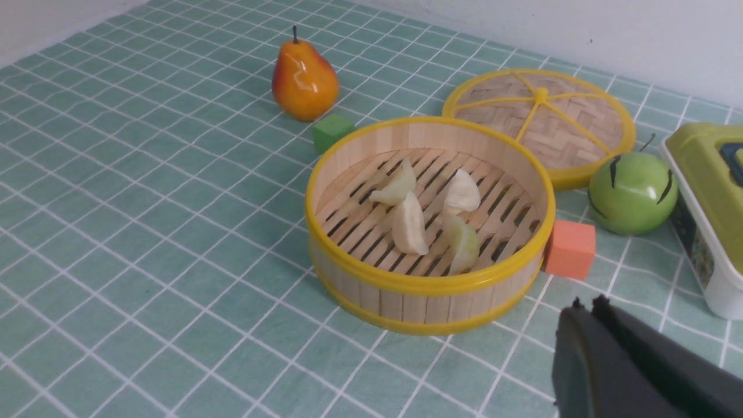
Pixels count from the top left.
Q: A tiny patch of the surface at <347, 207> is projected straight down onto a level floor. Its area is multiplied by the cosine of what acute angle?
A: 4°
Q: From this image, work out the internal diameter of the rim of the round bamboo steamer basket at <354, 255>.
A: 21 cm
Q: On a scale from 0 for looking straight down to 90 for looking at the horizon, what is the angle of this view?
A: 46°
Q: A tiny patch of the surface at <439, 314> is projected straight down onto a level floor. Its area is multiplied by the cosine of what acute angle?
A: 89°
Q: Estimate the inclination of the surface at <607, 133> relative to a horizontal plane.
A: 7°
